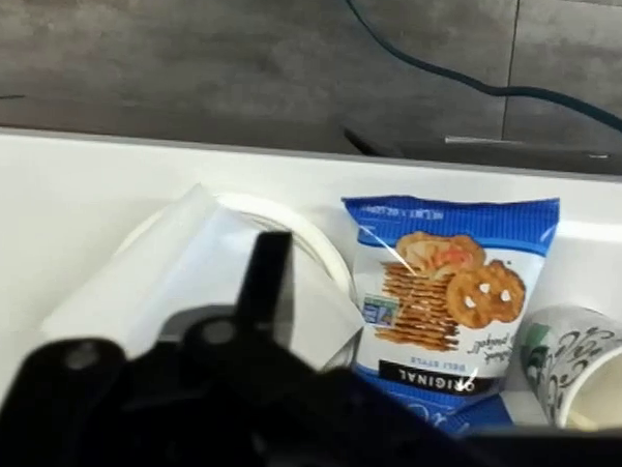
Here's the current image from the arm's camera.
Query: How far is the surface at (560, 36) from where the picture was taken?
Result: 50.1in
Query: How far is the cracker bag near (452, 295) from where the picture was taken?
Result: 16.2in
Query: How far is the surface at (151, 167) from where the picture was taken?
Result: 17.6in
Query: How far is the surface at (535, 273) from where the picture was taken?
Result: 16.3in
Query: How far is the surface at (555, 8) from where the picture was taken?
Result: 49.7in
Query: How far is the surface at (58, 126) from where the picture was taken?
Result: 50.7in
